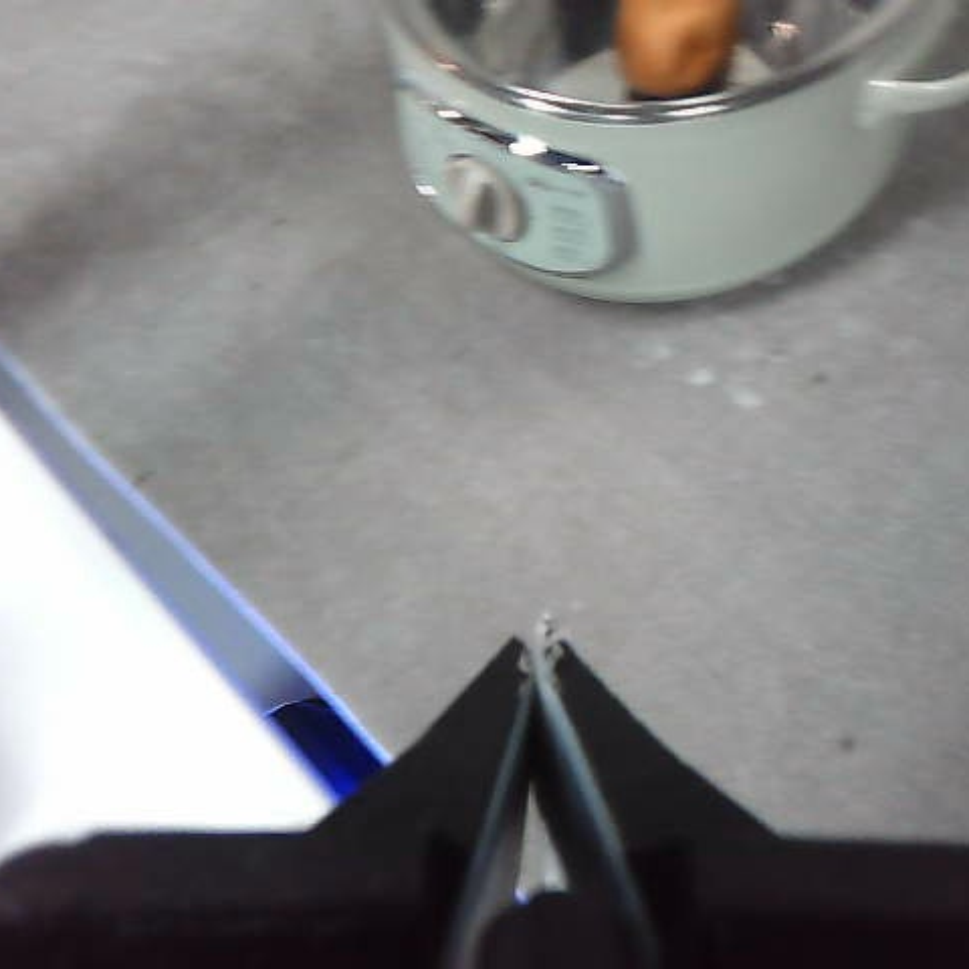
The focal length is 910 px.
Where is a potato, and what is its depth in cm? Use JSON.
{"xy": [675, 45], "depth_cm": 39.3}
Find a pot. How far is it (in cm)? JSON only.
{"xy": [691, 192], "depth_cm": 35.9}
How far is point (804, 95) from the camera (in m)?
0.33
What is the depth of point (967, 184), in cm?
45.6
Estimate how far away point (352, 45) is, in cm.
54.5
